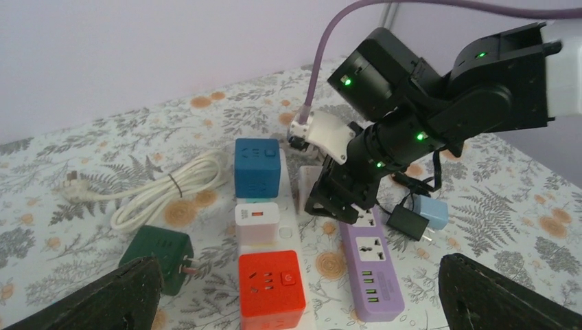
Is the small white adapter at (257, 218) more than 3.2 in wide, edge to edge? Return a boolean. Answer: false
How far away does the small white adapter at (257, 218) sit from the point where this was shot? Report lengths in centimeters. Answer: 33.5 cm
